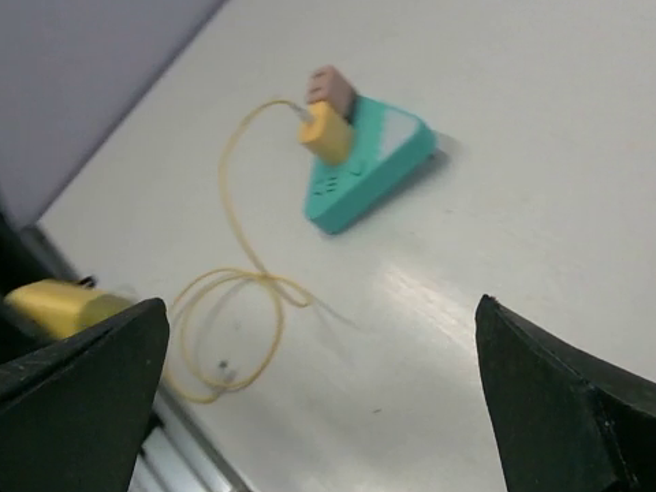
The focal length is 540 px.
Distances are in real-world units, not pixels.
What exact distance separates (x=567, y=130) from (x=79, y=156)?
2.045 ft

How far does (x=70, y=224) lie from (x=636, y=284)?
0.65 metres

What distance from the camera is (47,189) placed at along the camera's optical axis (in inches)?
29.00

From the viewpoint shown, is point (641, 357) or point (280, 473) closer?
point (641, 357)

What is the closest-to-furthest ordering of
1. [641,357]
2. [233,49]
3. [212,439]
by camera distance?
[641,357] → [212,439] → [233,49]

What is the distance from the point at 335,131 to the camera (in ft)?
1.60

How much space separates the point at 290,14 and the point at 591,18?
37.5 cm

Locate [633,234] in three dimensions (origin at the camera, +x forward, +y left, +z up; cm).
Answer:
(39.2, -22.7, 0.9)

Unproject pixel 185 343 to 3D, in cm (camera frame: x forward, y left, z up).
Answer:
(53.3, 14.1, -9.7)

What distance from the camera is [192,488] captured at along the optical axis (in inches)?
18.02

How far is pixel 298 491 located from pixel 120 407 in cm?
33.5

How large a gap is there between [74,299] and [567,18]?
0.50 m

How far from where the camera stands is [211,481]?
453mm

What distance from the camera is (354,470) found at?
405mm

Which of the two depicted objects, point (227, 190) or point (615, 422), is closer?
point (615, 422)

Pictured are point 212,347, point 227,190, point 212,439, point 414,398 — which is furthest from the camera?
point 227,190

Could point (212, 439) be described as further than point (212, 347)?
No

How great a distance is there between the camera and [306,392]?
0.45 meters

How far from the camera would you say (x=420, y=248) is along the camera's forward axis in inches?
18.35

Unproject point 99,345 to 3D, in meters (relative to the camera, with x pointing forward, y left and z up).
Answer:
(0.111, 0.047, -0.020)

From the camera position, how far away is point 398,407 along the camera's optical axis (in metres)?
0.41

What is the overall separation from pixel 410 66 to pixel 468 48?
61 millimetres

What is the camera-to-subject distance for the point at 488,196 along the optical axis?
0.46 meters
